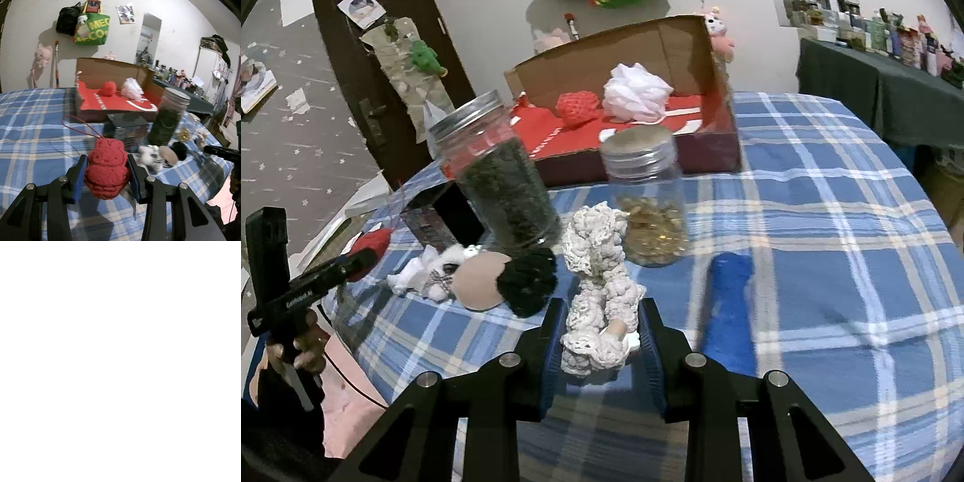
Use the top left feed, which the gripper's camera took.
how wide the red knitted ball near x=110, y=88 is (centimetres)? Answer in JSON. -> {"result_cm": 4.9}
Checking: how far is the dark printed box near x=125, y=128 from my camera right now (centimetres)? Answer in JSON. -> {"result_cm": 16.3}
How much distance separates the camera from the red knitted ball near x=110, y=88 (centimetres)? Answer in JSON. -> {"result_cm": 39.1}
